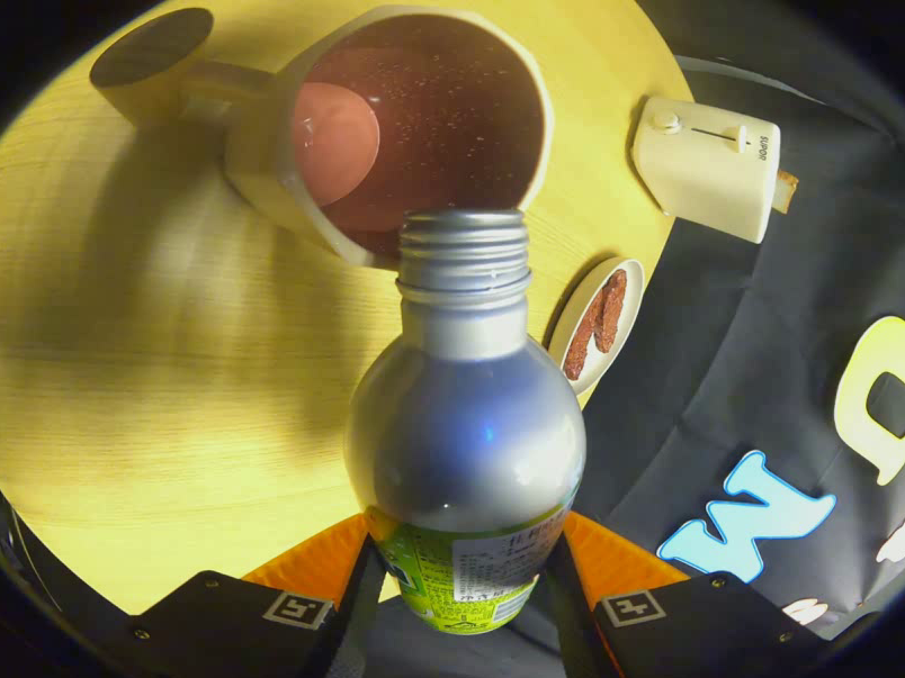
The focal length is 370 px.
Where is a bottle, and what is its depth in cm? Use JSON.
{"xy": [464, 430], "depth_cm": 7.2}
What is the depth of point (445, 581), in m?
0.091
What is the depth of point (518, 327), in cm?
7.8
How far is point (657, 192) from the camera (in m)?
0.376
